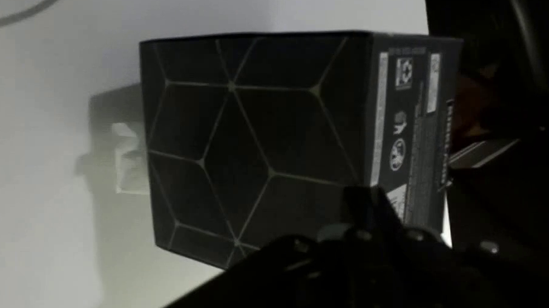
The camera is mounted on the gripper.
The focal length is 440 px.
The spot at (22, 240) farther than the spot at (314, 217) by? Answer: 9.4 centimetres
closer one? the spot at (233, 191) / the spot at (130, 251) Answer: the spot at (233, 191)
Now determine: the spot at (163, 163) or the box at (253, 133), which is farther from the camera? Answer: the spot at (163, 163)
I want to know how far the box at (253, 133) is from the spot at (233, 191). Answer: 3.2 centimetres
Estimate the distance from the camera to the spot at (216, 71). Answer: 20.1 centimetres
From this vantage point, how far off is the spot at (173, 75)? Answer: 22.0 centimetres
